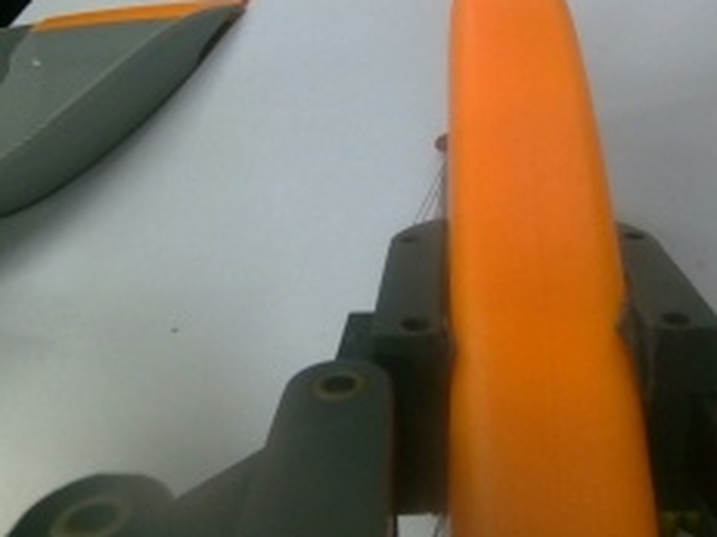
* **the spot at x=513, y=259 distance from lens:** 8.1 cm
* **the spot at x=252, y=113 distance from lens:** 25.4 cm
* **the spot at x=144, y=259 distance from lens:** 24.1 cm
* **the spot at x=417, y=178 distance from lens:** 19.0 cm
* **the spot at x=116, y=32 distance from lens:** 34.1 cm
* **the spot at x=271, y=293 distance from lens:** 19.8 cm
